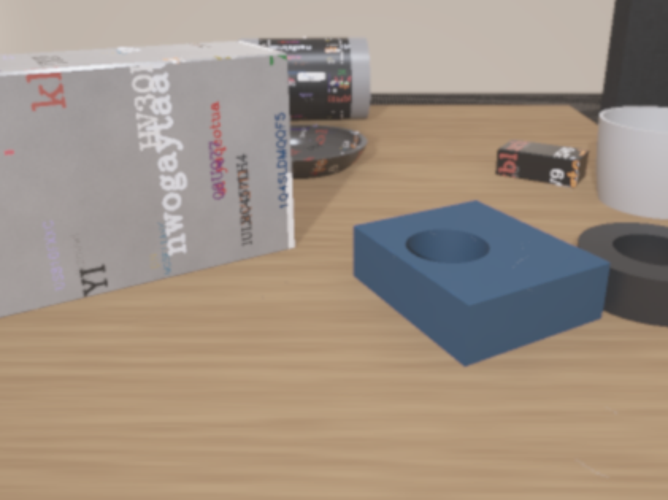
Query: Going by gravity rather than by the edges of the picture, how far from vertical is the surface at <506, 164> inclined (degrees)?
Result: 0 deg
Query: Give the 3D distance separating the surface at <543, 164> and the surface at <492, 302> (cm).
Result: 20.6 cm
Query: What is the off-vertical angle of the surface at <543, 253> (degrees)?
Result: 90 deg
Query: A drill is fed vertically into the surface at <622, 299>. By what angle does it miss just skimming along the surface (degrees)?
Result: 0 deg
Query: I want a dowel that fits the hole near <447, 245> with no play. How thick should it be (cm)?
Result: 3.3 cm
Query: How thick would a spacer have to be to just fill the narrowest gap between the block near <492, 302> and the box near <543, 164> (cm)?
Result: 11.4 cm
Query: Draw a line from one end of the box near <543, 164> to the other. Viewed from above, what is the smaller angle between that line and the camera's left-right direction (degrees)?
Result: 33 deg
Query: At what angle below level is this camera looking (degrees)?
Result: 24 deg
